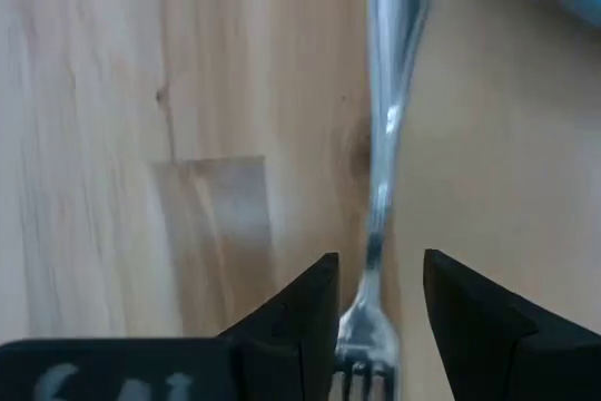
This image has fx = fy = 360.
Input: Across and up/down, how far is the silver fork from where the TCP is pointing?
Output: left by 0 centimeters, then down by 3 centimeters
